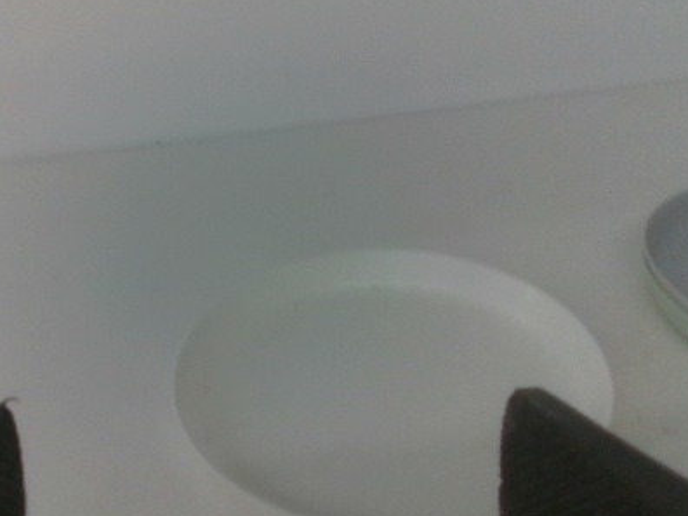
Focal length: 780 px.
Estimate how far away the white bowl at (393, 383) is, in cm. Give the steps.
Actual size ≈ 17.9 cm
Edge pixels: (174, 390), (612, 390)
Size in pixels = 612 − 174 = 438 px
Distance = focal length × actual size / size in pixels = 780 × 17.9 / 438 = 31.9 cm
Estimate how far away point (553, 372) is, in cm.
34.4
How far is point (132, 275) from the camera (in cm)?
45.6
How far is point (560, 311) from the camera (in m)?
0.35
